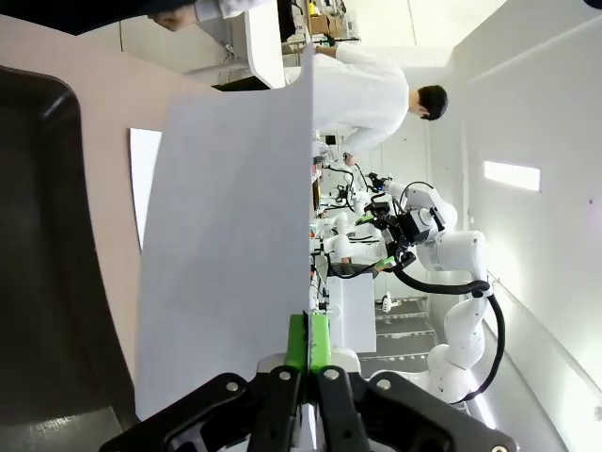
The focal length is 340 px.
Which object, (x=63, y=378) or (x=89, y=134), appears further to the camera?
(x=89, y=134)

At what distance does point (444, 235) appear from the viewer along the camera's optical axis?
760 millimetres

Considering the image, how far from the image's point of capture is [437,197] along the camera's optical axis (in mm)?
702

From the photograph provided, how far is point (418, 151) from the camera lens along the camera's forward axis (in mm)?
5118

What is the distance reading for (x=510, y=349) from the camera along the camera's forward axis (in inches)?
102.25

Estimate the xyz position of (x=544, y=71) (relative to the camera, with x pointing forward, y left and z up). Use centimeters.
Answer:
(189.8, -185.4, 119.9)

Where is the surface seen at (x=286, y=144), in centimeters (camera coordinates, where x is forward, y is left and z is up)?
(18.2, 0.7, 4.6)

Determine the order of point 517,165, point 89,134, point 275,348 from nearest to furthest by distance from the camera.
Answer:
point 275,348, point 89,134, point 517,165

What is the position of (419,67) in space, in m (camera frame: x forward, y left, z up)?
(3.793, -1.526, 2.050)

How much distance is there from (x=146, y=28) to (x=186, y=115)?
7.055ft

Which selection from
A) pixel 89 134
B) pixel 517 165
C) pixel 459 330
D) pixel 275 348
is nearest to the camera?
pixel 275 348

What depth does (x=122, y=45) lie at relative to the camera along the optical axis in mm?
1526

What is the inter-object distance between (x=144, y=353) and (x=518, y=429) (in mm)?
3139

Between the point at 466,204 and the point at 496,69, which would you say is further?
the point at 466,204

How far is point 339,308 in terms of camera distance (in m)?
2.530

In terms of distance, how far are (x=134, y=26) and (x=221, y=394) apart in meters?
2.212

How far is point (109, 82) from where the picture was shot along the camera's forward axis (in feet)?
0.969

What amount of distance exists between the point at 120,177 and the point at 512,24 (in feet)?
10.752

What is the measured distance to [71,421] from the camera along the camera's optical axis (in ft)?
0.679

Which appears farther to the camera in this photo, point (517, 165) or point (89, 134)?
point (517, 165)

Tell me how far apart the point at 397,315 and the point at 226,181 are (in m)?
5.959

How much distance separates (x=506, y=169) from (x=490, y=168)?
34.5 centimetres

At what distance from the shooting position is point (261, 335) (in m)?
0.170
